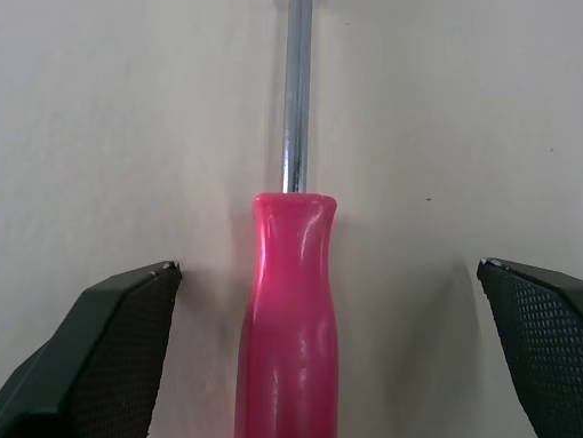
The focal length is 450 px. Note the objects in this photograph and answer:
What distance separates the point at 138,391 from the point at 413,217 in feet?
0.235

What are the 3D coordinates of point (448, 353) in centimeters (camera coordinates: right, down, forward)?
(3.6, 3.1, 10.1)

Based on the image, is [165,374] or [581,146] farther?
[581,146]

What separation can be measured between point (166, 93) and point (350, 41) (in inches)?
1.92

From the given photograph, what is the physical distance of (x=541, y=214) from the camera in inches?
4.36

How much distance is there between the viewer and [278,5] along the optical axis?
11.8 centimetres

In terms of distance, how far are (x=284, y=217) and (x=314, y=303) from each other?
0.019 meters

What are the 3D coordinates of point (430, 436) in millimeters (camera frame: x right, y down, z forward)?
(31, 49, 97)

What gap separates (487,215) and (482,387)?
0.041 meters

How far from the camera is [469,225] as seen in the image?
0.109 metres

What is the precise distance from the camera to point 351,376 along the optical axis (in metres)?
0.100

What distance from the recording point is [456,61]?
119 mm

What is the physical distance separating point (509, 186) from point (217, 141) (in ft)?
0.242

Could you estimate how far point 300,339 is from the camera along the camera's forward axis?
86mm

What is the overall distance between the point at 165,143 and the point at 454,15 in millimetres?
84

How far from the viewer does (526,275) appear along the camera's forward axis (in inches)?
3.21

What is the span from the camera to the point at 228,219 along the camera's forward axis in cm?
10.5

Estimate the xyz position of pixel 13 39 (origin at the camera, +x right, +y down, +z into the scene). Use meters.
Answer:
(-0.070, -0.045, 0.114)

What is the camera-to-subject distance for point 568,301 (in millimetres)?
69
